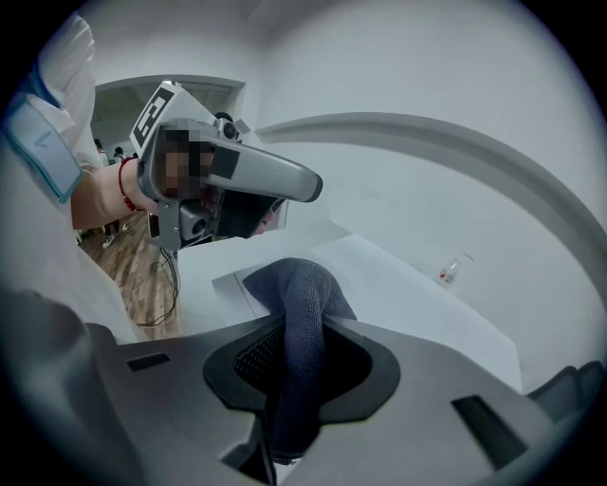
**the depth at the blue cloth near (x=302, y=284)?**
0.11 m

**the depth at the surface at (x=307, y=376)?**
0.07 m

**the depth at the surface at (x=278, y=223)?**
1.66 m

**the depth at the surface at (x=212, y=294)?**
0.40 m

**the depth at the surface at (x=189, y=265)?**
0.47 m

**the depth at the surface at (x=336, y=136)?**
0.88 m

